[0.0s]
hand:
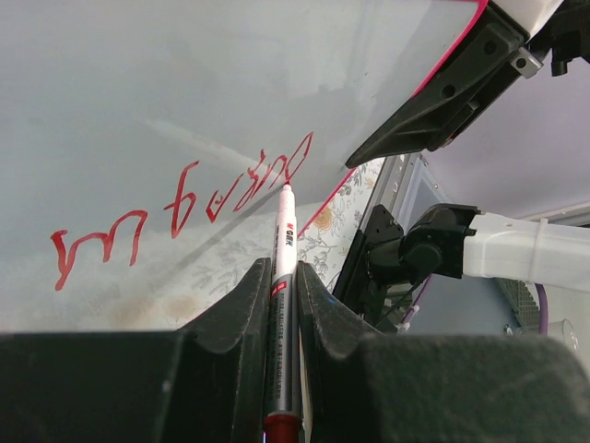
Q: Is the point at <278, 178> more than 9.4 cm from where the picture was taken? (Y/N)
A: Y
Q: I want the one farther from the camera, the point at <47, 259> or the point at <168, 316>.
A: the point at <168, 316>
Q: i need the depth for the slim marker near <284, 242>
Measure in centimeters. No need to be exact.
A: around 15 cm
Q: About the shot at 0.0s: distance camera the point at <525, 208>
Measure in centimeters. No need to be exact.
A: around 69 cm
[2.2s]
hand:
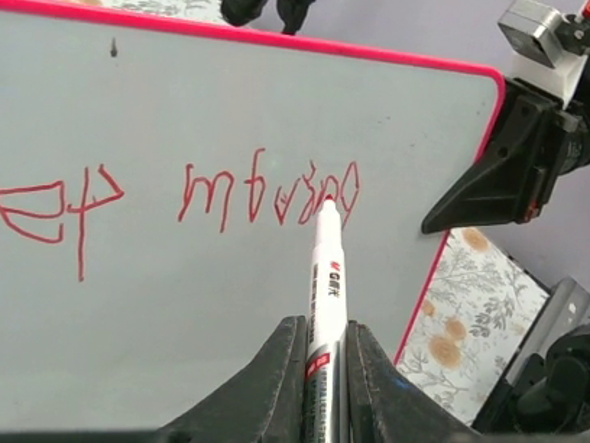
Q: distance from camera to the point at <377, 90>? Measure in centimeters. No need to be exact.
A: around 34 cm
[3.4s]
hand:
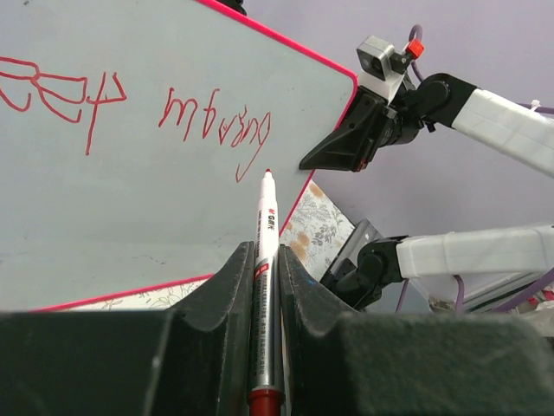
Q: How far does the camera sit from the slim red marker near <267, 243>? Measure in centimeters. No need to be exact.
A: around 14 cm
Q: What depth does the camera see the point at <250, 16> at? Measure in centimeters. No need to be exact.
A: around 78 cm
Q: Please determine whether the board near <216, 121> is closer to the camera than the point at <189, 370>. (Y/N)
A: N
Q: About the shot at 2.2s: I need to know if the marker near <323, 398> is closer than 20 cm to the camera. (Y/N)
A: Y
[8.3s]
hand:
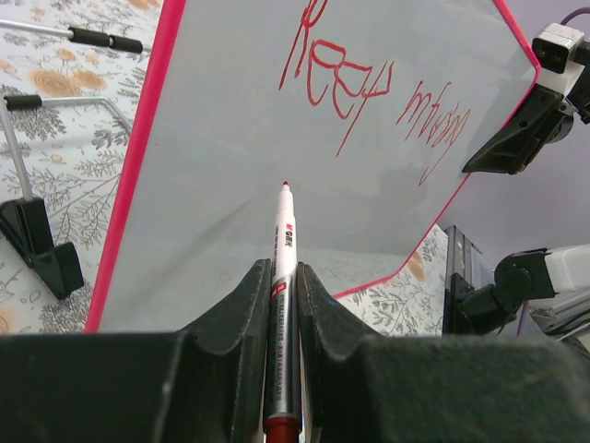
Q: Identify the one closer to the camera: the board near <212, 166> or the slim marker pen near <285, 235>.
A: the slim marker pen
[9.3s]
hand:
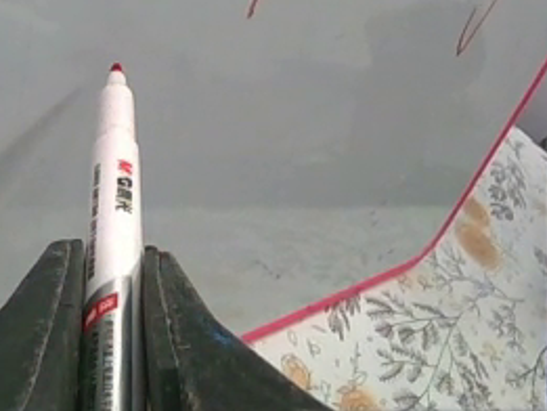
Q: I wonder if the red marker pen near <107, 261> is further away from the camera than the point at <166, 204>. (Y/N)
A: N
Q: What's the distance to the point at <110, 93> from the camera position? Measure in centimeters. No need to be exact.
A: around 18 cm
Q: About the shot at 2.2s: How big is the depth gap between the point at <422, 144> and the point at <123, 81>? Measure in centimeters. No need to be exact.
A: around 12 cm
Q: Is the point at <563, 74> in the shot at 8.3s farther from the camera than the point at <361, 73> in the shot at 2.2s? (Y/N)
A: Y
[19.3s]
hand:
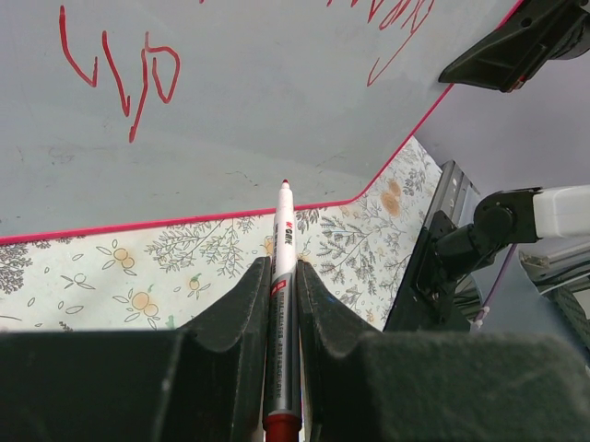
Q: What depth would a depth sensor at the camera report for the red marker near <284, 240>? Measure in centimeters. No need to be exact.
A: around 15 cm
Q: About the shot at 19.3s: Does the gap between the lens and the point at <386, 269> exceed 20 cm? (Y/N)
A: Y
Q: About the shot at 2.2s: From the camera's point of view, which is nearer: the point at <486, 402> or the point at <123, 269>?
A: the point at <123, 269>
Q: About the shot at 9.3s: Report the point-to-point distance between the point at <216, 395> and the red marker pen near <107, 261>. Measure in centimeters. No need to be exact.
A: around 6 cm
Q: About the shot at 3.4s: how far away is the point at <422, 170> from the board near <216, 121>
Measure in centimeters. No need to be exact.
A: around 57 cm
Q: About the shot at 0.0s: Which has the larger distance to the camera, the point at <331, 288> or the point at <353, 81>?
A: the point at <331, 288>
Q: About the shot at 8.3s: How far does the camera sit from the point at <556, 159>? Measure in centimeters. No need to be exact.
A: around 68 cm
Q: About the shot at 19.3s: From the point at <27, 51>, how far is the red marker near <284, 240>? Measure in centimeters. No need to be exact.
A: around 13 cm
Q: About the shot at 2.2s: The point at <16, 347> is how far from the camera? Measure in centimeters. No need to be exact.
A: around 30 cm
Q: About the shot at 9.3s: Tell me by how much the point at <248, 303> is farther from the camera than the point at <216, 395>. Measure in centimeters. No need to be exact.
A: around 29 cm
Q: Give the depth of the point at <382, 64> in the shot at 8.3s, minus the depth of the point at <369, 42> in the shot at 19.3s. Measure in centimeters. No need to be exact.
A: -4 cm
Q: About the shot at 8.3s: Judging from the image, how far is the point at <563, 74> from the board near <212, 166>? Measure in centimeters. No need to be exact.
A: around 43 cm
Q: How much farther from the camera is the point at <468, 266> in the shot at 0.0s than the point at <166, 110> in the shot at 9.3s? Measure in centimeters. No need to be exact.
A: 16 cm
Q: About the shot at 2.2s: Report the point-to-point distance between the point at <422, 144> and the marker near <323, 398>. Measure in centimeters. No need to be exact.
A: around 30 cm
